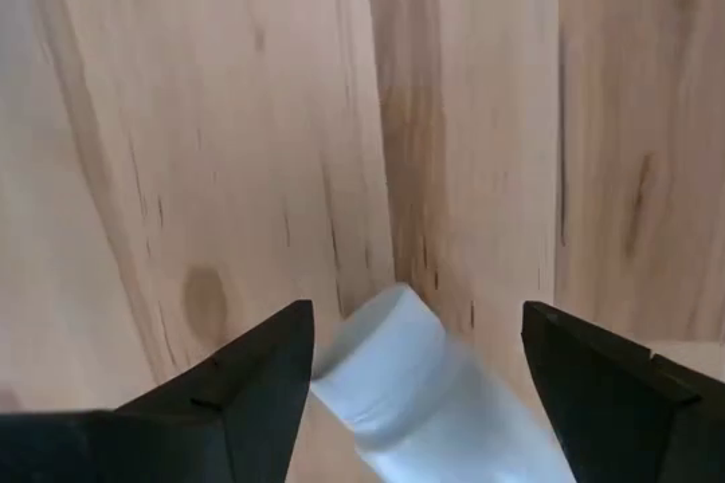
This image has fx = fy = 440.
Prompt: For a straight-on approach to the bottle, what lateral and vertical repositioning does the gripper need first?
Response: 4 mm to the right, 26 mm down

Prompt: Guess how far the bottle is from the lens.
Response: about 110 mm

